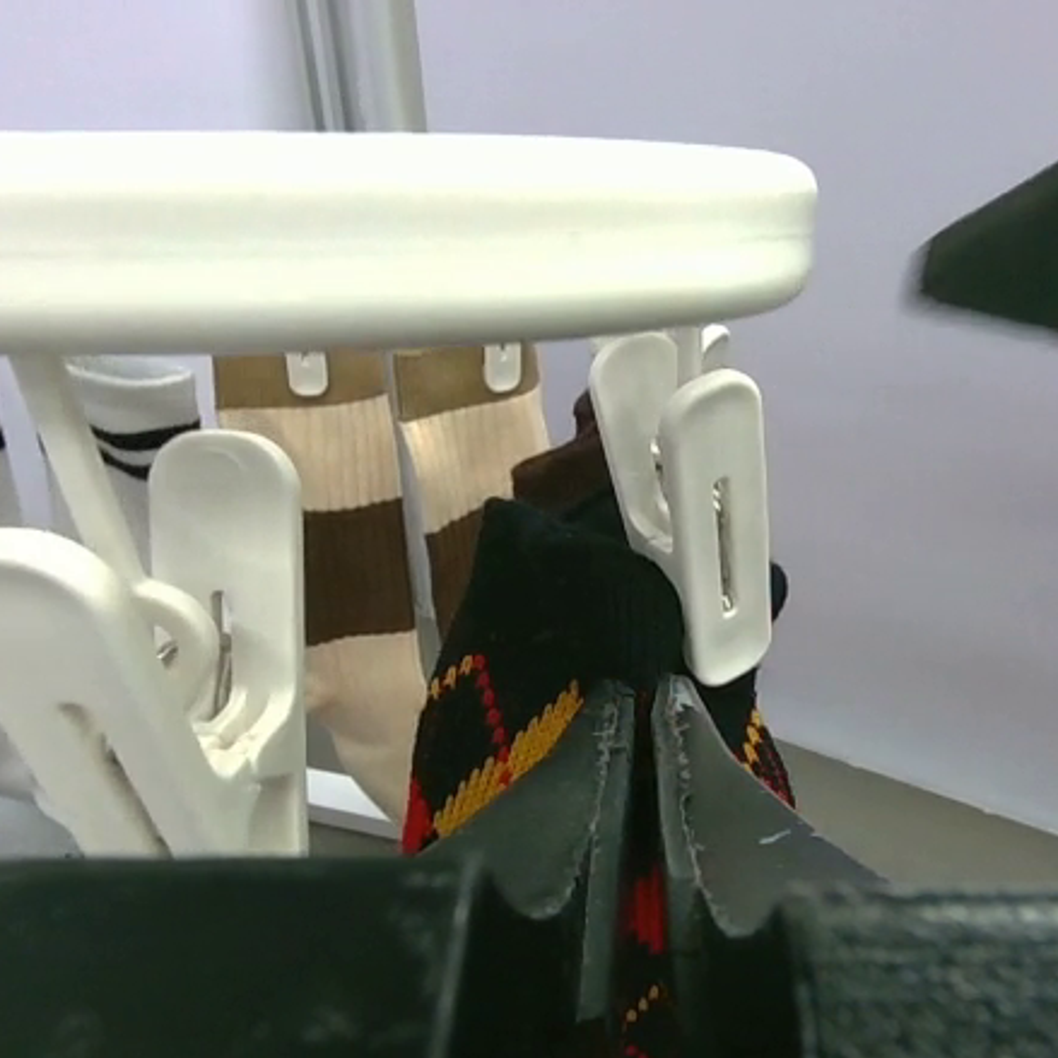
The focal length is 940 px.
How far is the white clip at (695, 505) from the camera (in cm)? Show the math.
Real size ≈ 2.1 cm
Endpoints: (626, 520), (765, 491)
Apparent size = √((765 − 626)² + (520 − 491)²) = 142 px
Depth = focal length × real size ÷ apparent size = 940 × 2.1 ÷ 142 = 13.9 cm
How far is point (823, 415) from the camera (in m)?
0.641
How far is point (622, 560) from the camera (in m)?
0.144
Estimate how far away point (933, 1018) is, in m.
0.031
